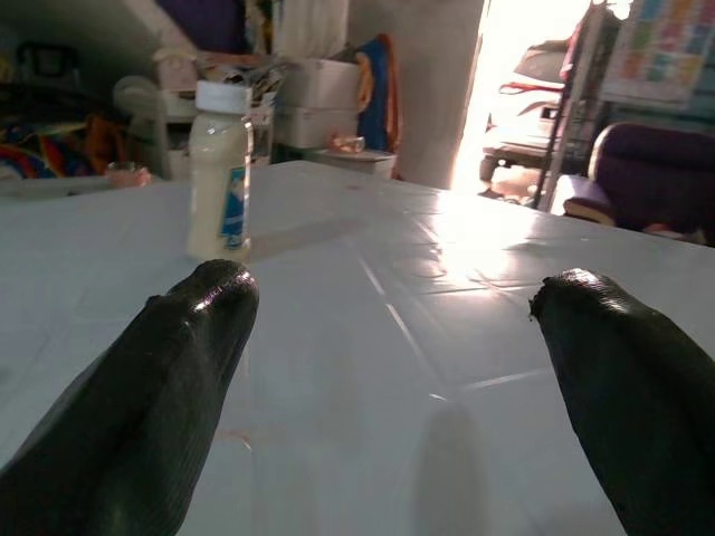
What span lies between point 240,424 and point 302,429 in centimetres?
2.8

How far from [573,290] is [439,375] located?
0.608 feet

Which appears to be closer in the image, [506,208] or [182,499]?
[182,499]

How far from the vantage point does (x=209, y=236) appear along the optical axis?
357mm

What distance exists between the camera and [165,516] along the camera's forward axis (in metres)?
0.065

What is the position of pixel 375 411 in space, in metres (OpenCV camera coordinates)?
(0.010, 0.076, 0.229)

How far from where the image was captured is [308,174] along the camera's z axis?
0.789 meters

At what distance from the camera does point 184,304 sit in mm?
77

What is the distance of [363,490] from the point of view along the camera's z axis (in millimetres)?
183

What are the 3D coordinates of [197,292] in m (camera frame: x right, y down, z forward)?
(-0.029, 0.006, 0.082)

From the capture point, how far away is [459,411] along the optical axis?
0.237 metres

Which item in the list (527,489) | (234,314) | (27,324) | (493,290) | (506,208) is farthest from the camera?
(506,208)

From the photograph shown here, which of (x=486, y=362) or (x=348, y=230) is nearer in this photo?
(x=486, y=362)

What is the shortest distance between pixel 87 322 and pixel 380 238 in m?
0.301

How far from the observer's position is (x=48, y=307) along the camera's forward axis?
284 millimetres

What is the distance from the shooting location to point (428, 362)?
27.8 centimetres

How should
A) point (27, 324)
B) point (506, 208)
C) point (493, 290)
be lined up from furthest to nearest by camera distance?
point (506, 208)
point (493, 290)
point (27, 324)

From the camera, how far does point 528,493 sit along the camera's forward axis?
7.56 inches

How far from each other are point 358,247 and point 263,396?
25.3 cm

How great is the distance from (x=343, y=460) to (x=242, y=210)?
0.228 m

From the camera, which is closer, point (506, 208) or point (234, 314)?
point (234, 314)

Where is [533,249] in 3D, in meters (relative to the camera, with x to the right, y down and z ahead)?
(0.210, -0.014, 0.537)
